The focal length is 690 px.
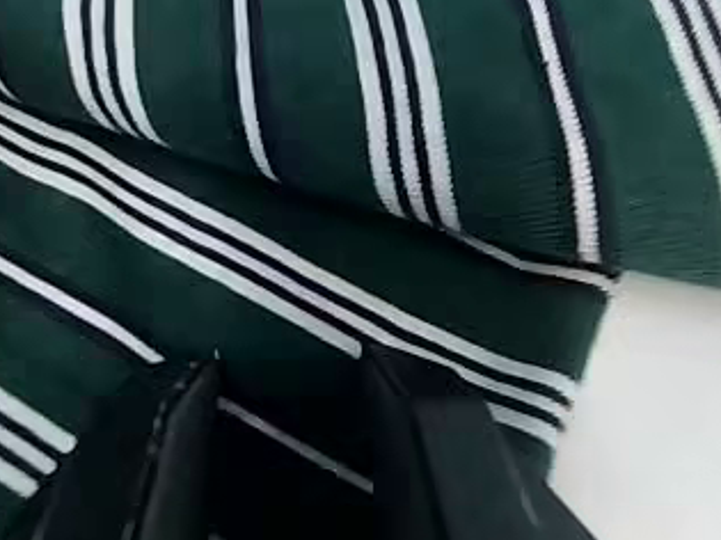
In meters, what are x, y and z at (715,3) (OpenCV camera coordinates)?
(0.053, -0.040, 0.120)

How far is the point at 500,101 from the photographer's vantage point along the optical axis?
0.338 feet

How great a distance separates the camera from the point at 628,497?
9.8 cm

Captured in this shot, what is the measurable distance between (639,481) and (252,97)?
0.077 m

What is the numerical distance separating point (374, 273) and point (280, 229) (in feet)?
0.051

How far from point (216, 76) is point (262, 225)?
0.023 meters

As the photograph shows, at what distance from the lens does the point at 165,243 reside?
0.103 m

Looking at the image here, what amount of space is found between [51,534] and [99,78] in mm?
72

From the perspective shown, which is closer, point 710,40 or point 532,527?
point 532,527

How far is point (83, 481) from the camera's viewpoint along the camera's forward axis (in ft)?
0.202

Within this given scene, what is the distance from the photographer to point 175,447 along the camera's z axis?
0.069 meters

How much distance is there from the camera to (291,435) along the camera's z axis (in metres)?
0.094

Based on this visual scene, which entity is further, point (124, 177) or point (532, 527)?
point (124, 177)

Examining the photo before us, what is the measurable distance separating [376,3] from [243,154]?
30 millimetres

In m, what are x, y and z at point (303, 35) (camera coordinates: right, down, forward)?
(-0.009, -0.034, 0.108)

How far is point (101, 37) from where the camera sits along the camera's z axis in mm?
105

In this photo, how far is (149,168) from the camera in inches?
4.20

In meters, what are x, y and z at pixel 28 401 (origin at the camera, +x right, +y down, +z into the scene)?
(-0.047, 0.018, 0.092)

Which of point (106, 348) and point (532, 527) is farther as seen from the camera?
point (106, 348)

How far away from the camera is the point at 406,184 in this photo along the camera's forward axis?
0.336 ft

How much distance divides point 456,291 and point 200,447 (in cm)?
4.5
